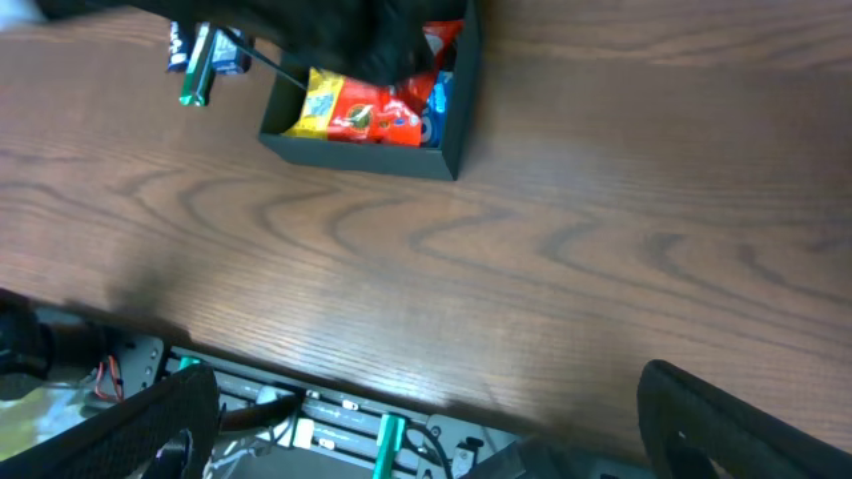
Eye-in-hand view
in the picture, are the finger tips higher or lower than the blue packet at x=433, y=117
Lower
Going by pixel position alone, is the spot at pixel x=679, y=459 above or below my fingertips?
Below
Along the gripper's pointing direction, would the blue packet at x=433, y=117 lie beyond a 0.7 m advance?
No
